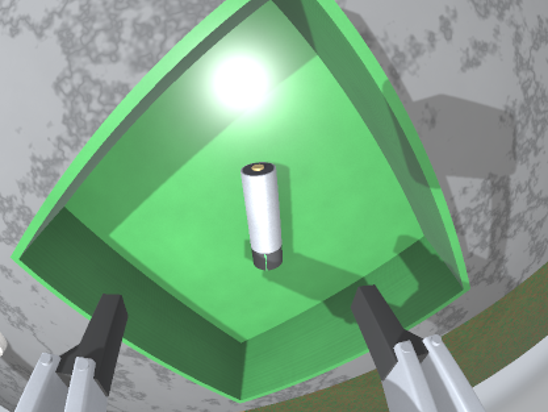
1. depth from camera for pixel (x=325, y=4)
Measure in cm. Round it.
Maybe 9 centimeters.
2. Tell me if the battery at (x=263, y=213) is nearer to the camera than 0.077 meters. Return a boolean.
false
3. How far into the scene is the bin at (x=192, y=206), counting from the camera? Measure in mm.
Roughly 192 millimeters from the viewpoint.
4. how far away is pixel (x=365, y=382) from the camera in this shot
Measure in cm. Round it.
Close to 219 centimeters.
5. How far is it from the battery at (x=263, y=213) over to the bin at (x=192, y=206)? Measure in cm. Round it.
Somewhere around 5 centimeters.
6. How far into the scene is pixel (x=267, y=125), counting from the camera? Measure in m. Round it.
0.17 meters.
